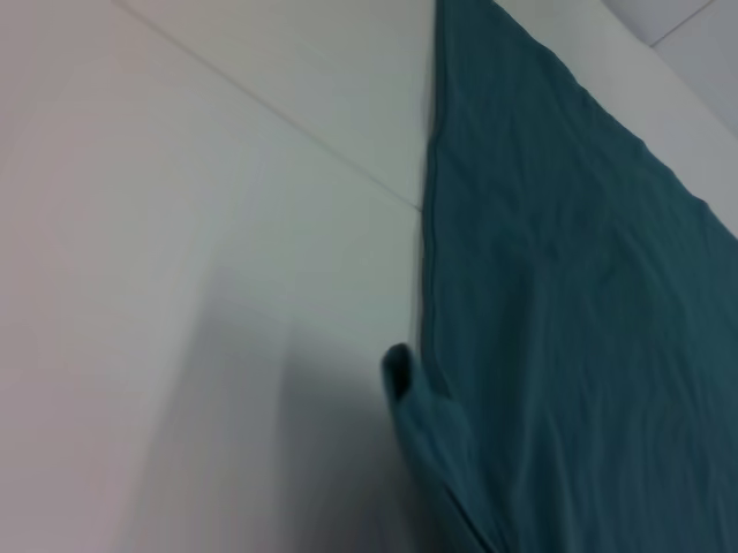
1. I need the depth offset of point <374, 86> relative to point <293, 457>, please. Give it in centimetres.
Estimated 15.6 centimeters.
2. Between point <468, 186> and point <262, 375>, what's closest to the camera?
The closer one is point <262, 375>.
3. How far away does point <317, 343> sit from the point where this was shot (centimetres)?
The depth is 27.2 centimeters.
